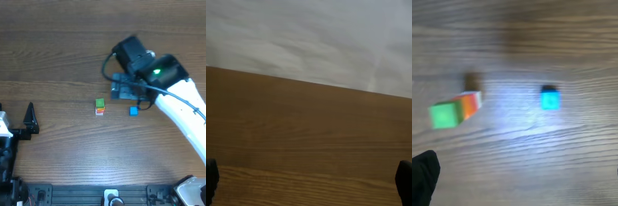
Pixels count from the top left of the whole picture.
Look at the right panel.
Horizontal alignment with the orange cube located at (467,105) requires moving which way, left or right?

left

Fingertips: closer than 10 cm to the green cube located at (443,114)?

no

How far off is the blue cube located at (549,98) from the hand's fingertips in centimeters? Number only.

17.7

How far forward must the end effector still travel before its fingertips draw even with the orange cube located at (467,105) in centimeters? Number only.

13.4

